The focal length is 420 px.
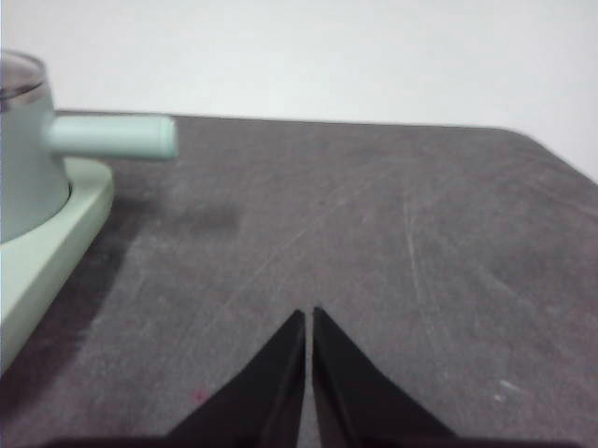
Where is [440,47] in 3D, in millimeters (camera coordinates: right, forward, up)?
(210, 663, 275)

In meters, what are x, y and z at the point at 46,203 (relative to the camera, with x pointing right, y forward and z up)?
(-0.178, 0.290, 0.013)

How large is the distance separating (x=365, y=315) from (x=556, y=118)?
2.025 feet

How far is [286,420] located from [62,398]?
210mm

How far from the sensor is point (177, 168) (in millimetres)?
513

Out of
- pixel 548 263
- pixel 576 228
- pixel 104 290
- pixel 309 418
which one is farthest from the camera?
pixel 576 228

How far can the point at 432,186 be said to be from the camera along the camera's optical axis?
0.520 m

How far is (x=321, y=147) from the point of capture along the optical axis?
1.993 feet

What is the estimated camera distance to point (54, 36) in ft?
2.051

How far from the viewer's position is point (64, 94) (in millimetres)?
665

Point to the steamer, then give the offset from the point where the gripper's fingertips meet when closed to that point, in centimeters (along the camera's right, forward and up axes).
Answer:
[23,150], offset (-17.7, 14.0, 7.4)

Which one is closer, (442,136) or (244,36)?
(244,36)

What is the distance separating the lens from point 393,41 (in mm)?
657

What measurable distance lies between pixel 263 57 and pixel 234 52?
4.3 centimetres

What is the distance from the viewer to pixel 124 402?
0.789 feet

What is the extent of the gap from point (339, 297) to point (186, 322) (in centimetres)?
11.6

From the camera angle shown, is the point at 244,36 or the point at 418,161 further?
the point at 244,36

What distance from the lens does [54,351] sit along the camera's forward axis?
0.266 m
